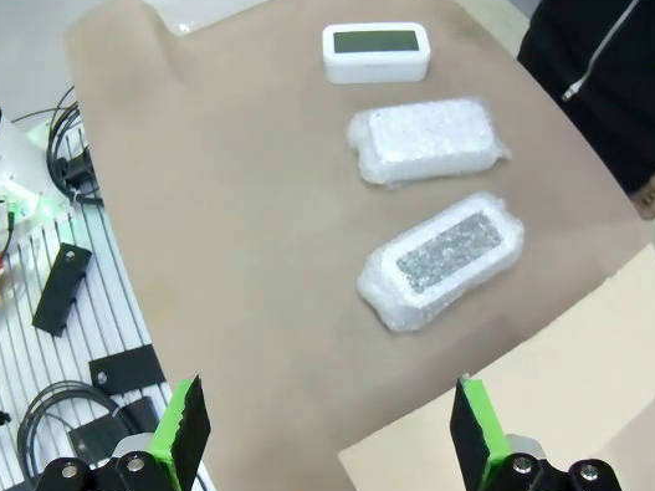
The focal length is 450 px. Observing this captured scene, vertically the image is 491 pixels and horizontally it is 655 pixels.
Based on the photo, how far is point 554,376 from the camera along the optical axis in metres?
0.318

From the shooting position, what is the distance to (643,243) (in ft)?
1.554

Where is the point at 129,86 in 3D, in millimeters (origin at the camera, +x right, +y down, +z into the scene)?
(-292, -241, 602)

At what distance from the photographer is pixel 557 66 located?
0.581 meters

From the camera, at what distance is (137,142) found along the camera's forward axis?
0.562m

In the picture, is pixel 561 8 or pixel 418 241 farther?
pixel 561 8

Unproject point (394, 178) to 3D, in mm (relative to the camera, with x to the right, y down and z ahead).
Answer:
(74, -74, 491)

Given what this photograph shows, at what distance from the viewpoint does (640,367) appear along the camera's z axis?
0.319 metres

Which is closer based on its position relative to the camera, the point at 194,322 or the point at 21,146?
the point at 194,322

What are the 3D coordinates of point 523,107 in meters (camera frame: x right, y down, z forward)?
(0.264, -0.185, 0.549)

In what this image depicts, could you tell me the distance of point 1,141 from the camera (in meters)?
0.575

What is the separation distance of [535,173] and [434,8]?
0.312 m

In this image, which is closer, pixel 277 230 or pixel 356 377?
pixel 356 377

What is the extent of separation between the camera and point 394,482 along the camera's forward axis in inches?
11.68

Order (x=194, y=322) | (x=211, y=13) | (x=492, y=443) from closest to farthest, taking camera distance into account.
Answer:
(x=492, y=443), (x=194, y=322), (x=211, y=13)

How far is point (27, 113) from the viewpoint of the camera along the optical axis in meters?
1.761

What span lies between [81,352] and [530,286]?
63.1 centimetres

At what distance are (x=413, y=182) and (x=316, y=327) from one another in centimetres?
20.1

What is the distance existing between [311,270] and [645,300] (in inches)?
13.43

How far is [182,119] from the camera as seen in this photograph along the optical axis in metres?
0.570

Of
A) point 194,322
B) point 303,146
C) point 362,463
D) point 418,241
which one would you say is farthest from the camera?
point 303,146

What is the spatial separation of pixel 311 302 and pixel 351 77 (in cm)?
29.8

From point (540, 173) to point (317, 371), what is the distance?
0.355m
